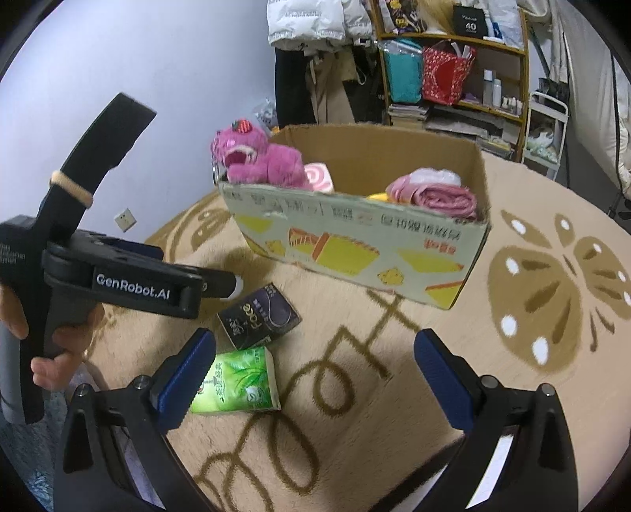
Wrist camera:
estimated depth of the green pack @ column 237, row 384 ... 16.4 cm
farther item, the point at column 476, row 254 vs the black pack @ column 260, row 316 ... The black pack @ column 260, row 316
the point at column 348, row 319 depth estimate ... 22.1 cm
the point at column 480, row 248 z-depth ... 13.7 cm
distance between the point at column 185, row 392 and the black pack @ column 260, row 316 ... 14.2 cm
